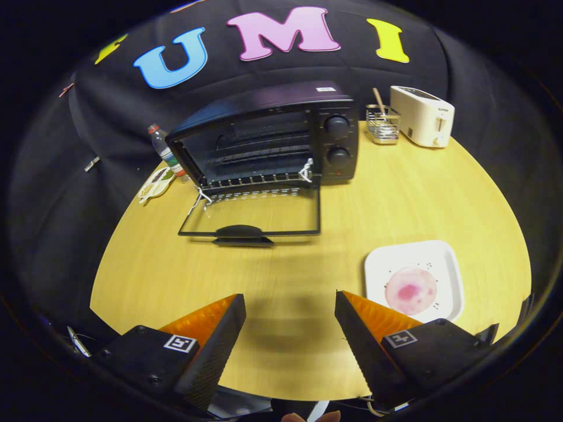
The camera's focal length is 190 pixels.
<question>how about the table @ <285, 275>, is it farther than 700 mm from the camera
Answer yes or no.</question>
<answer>No</answer>
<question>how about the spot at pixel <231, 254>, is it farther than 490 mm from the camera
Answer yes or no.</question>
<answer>No</answer>
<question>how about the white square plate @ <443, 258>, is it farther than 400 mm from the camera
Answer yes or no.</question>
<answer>No</answer>
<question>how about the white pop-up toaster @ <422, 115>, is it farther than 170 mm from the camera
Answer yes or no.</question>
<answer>Yes</answer>
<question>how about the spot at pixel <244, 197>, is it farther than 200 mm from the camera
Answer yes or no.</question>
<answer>Yes</answer>
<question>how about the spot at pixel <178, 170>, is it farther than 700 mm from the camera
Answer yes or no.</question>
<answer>No</answer>
